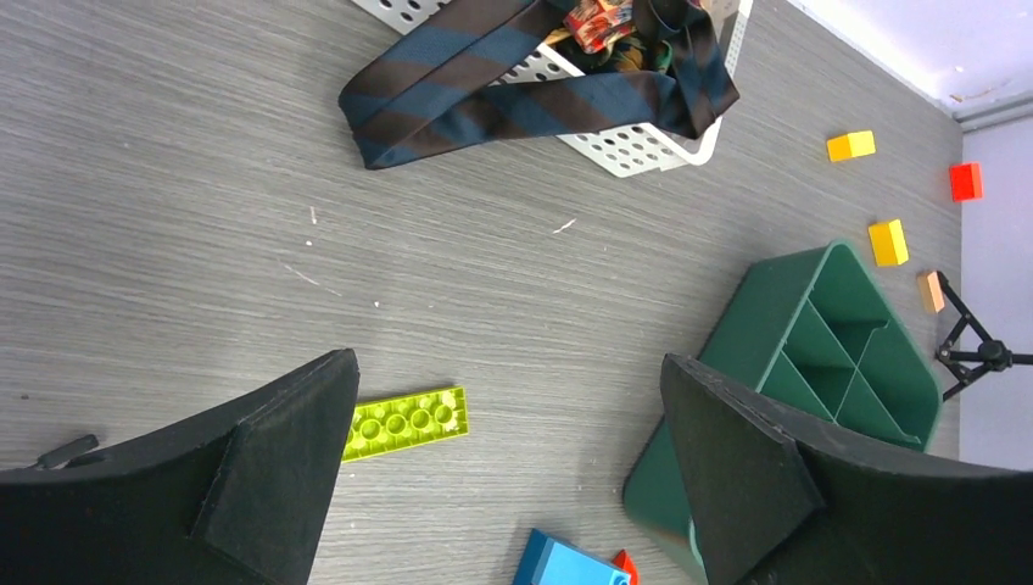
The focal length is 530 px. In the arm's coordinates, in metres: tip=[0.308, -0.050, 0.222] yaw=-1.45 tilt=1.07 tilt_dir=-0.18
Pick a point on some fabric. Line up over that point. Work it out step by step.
Fabric: at (424, 106)
Going straight down, the gripper lands at: (349, 358)
Gap right in the image ~ 0.020 m
Gap up in the image ~ 0.143 m
Image right, in the arm's axes = (cos(yaw), sin(yaw)) = (cos(-1.45), sin(-1.45)) = (0.121, -0.993)
Image up, in the arm's axes = (-sin(yaw), cos(yaw)) = (0.993, 0.121)
Move = gap right * image right + gap up * image up = 0.020 * (0.121, -0.993) + 0.143 * (0.993, 0.121) = (0.144, -0.003) m
Goal = tip + move = (0.308, -0.050) + (0.144, -0.003) = (0.452, -0.053) m
Distance to move = sqrt(0.144**2 + (-0.003)**2) = 0.144 m
Lined up to begin with (within 0.02 m)? 0.144 >= 0.02, so no
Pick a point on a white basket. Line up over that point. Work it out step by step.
White basket: at (636, 149)
Going straight down, the gripper lands at: (349, 358)
Gap right in the image ~ 0.187 m
Gap up in the image ~ 0.155 m
Image right, in the arm's axes = (cos(yaw), sin(yaw)) = (cos(-1.45), sin(-1.45)) = (0.121, -0.993)
Image up, in the arm's axes = (-sin(yaw), cos(yaw)) = (0.993, 0.121)
Move = gap right * image right + gap up * image up = 0.187 * (0.121, -0.993) + 0.155 * (0.993, 0.121) = (0.177, -0.167) m
Goal = tip + move = (0.308, -0.050) + (0.177, -0.167) = (0.485, -0.217) m
Distance to move = sqrt(0.177**2 + (-0.167)**2) = 0.243 m
Lined up to begin with (within 0.02 m)? 0.243 >= 0.02, so no
